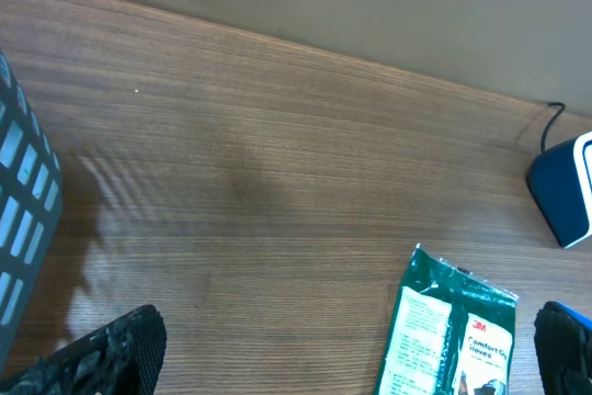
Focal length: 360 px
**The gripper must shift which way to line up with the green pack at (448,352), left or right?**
Right

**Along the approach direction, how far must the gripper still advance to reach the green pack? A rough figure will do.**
~0.16 m

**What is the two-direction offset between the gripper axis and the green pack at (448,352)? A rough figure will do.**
Right: 0.09 m, then down: 0.20 m

